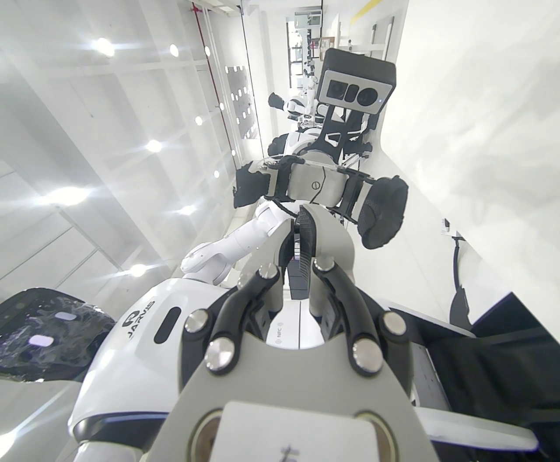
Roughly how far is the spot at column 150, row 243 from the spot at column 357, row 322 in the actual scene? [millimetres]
5472 millimetres

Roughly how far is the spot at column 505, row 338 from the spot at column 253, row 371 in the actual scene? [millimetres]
758 millimetres

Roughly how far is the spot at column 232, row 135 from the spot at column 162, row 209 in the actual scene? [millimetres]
3542 millimetres

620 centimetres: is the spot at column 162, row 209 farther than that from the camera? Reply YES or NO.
NO

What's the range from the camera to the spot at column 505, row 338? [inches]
19.7 inches

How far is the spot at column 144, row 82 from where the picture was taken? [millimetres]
4175 millimetres

